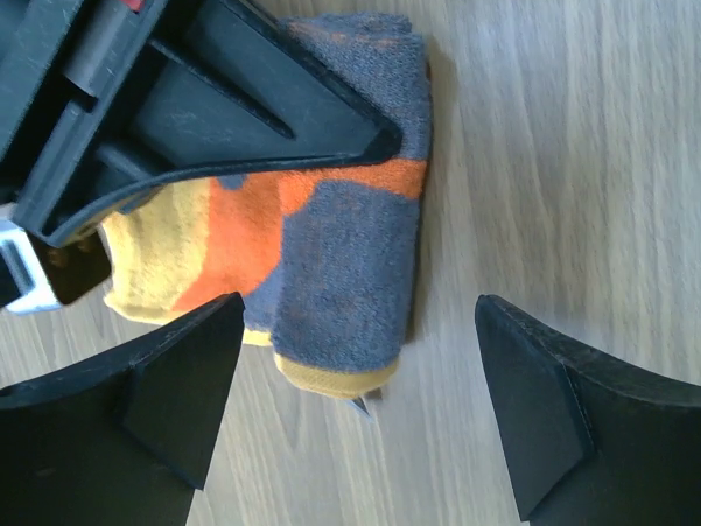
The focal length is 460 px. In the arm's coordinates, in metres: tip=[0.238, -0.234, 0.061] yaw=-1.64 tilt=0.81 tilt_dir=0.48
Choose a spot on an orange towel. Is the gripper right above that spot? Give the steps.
Orange towel: pixel (340, 233)
Spot straight below the gripper: (396, 281)
Offset right in the image ≈ -0.020 m
Offset up in the image ≈ 0.018 m
Image right, in the arm's axes = (cos(yaw), sin(yaw)) = (cos(-1.64), sin(-1.64)) = (-0.069, -0.998)
Image up, in the arm's axes = (-sin(yaw), cos(yaw)) = (0.998, -0.069)
Move = offset right × image right + offset up × image up = -0.020 × (-0.069, -0.998) + 0.018 × (0.998, -0.069) = (0.019, 0.019) m
Goal = tip + move = (0.238, -0.234) + (0.019, 0.019) = (0.257, -0.215) m
Distance to move = √(0.019² + 0.019²) = 0.027 m
Lined up (within 0.02 m)? 0.027 ≥ 0.02, so no
